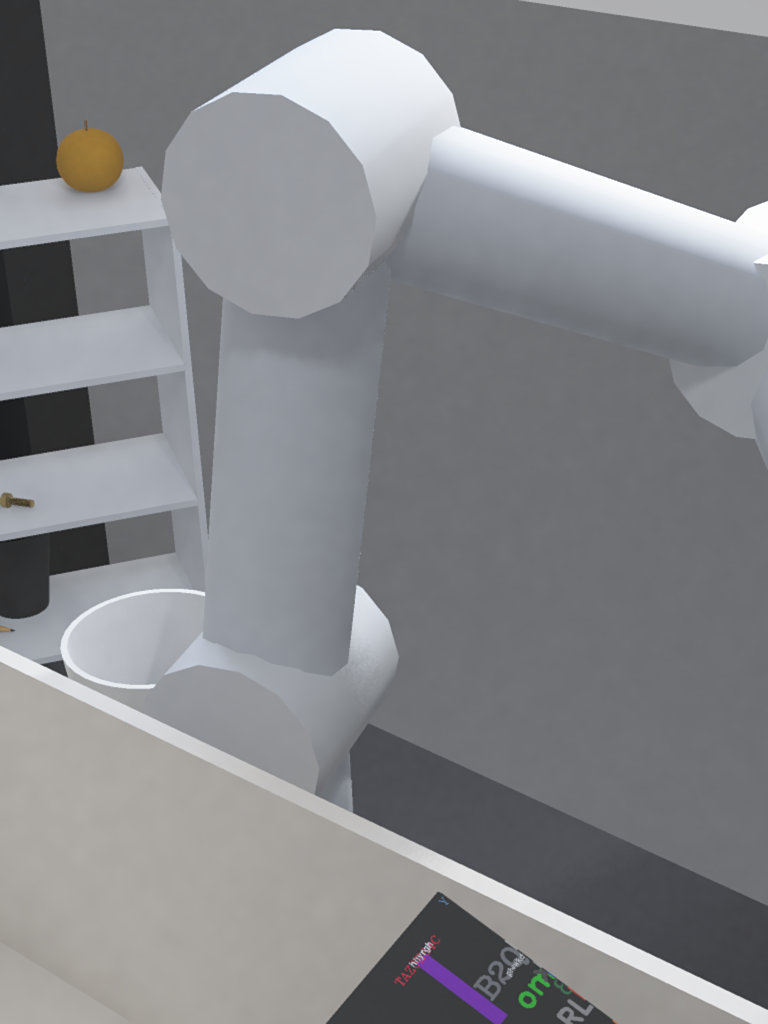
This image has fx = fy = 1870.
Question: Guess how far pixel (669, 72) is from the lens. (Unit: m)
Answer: 4.93 m.

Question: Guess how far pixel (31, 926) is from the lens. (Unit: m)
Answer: 0.84 m.

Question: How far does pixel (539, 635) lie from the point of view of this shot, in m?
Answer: 2.49 m.

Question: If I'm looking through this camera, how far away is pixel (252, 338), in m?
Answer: 0.69 m.

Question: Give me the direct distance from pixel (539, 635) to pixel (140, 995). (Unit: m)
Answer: 1.71 m.

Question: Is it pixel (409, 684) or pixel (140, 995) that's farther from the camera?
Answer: Pixel (409, 684).

